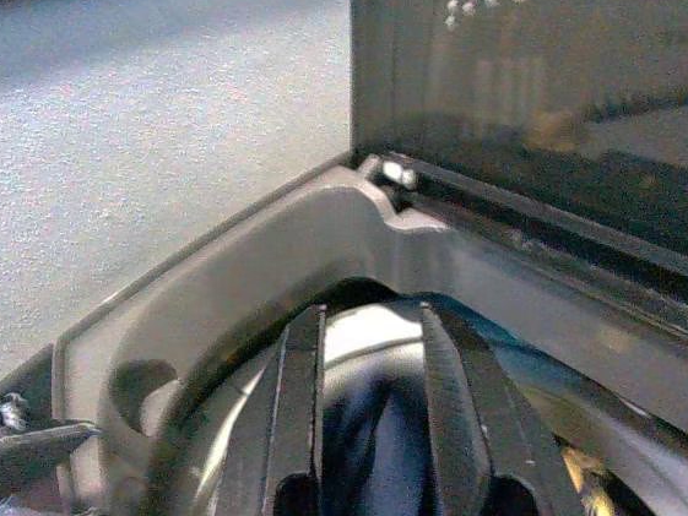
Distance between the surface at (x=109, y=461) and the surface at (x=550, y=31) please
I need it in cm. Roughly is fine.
31 cm.
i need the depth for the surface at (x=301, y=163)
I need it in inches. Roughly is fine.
21 in.
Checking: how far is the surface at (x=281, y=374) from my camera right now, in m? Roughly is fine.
0.08 m.
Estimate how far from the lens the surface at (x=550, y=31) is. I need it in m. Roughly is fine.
0.24 m.
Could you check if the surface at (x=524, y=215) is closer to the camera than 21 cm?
No.
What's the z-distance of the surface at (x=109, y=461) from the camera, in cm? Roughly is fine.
26 cm.
